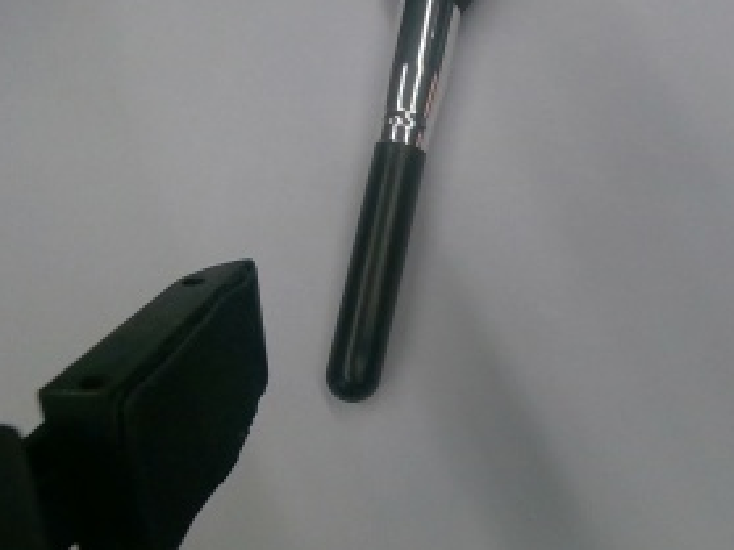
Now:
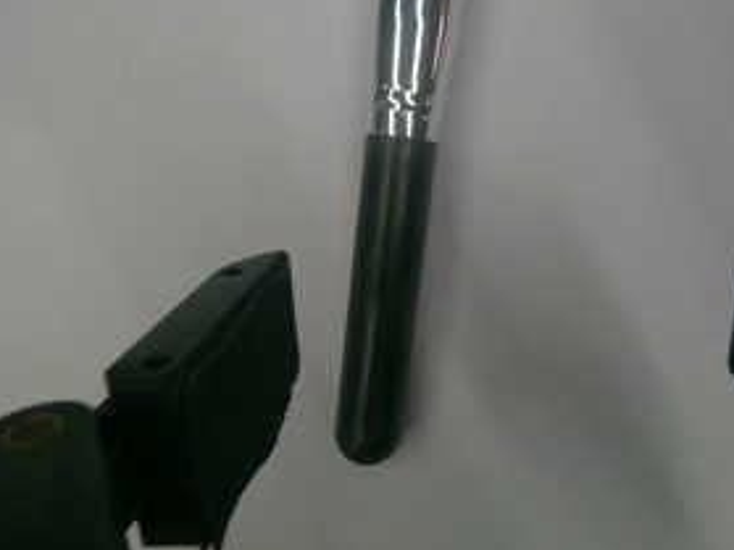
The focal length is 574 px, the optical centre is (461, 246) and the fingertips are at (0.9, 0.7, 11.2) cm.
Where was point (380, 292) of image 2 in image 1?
[375, 253]
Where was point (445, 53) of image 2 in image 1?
[437, 93]
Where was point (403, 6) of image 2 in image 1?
[409, 57]
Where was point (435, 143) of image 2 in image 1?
[425, 154]
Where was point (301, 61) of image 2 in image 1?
[325, 94]
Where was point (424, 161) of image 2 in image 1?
[416, 166]
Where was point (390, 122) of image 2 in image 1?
[393, 133]
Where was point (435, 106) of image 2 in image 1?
[427, 127]
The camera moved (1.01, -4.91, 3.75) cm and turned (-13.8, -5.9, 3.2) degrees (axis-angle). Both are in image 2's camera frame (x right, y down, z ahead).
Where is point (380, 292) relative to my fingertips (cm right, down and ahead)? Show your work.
Match in image 1: (375, 253)
Lens distortion: small
Without the rotation = (375, 253) rotated by (13.8, 5.9, -3.2) degrees = (430, 116)
Disparity in y = 116 - 292 = -176 px
Pixels from centre = 116 - 246 = -130 px
Depth = (focal length × move down - pixels from centre × move ahead) / disparity = (574 × (-4.91) - (-130) × 3.75) / (-176) = (-2818.34 - (-487.5)) / (-176) = -2330.84 / (-176) = 13.2 cm
Right of the camera = (x - centre x) × depth / focal length = (380 - 461) × 13.2 / 574 = -1.9 cm
Down from the camera = (y - centre y) × depth / focal length = (292 - 246) × 13.2 / 574 = 1.1 cm
Offset = (right, down, depth) - fingertips = (-1.9, 1.1, 13.2) - (0.9, 0.7, 11.2) = (-2.8, 0.4, 2.0) cm
Would closing now pinch that exact spot? no
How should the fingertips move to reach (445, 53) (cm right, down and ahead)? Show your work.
Match in image 1: (437, 93)
Lens distortion: small
Without the rotation = (437, 93) rotated by (13.8, 5.9, -3.2) degrees = (483, -69)
Disparity in y = -69 - 53 = -122 px
Pixels from centre = -69 - 246 = -315 px
Depth = (focal length × move down - pixels from centre × move ahead) / disparity = (574 × (-4.91) - (-315) × 3.75) / (-122) = (-2818.34 - (-1181.25)) / (-122) = -1637.09 / (-122) = 13.4 cm
Right of the camera = (x - centre x) × depth / focal length = (445 - 461) × 13.4 / 574 = -0.4 cm
Down from the camera = (y - centre y) × depth / focal length = (53 - 246) × 13.4 / 574 = -4.5 cm
Offset = (right, down, depth) - fingertips = (-0.4, -4.5, 13.4) - (0.9, 0.7, 11.2) = (-1.3, -5.2, 2.2) cm
Would closing now pinch that exact spot? no
